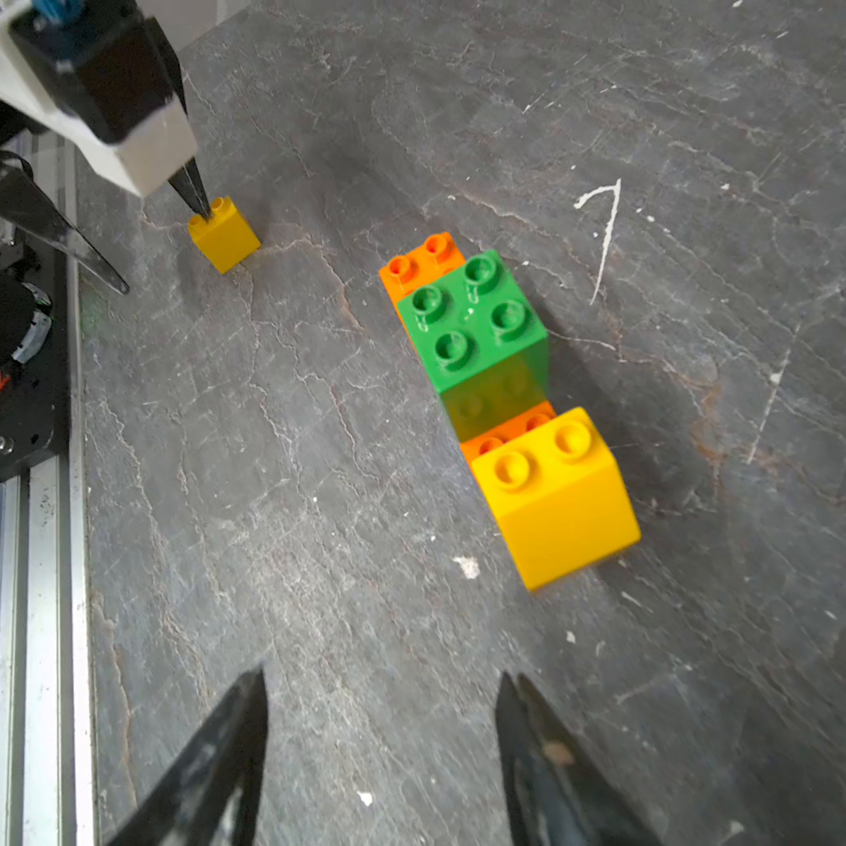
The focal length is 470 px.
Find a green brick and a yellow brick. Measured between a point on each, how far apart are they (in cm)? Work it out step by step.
Green brick: at (480, 339), depth ≈ 12.6 cm
Yellow brick: at (550, 483), depth ≈ 11.8 cm
Difference across the image ≈ 3.8 cm
Depth difference = 12.6 − 11.8 = 0.8 cm
Total distance = √(difference across the image² + depth difference²) = √(3.8² + 0.8²) = 3.9 cm
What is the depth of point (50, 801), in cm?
22.1
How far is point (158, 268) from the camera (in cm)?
32.5
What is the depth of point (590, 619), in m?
0.183
